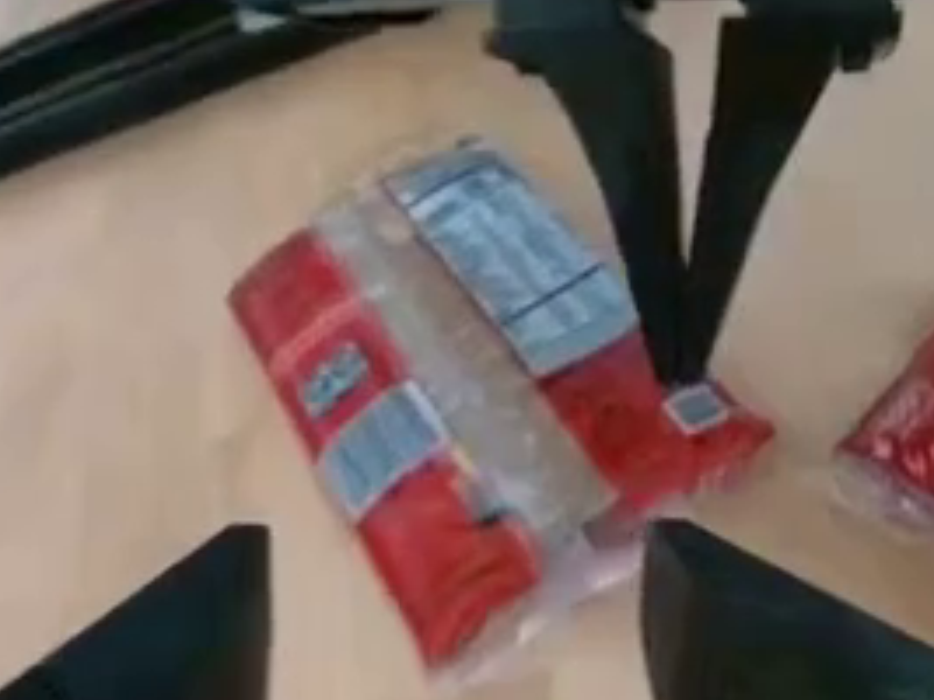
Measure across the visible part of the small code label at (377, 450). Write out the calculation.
True span ≈ 3.7 cm
Edges: (329, 489), (429, 408)
Apparent span = √((429 − 329)² + (489 − 408)²) = 129 px
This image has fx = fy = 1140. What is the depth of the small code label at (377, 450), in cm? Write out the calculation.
Distance from the camera = focal length × true span ÷ apparent span = 1140 × 3.7 ÷ 129 = 32.7 cm
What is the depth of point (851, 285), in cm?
30.8
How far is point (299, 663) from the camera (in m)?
0.306
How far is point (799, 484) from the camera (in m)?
0.282
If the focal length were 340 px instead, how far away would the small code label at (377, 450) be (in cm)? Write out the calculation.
Distance from the camera = focal length × true span ÷ apparent span = 340 × 3.7 ÷ 129 = 9.8 cm
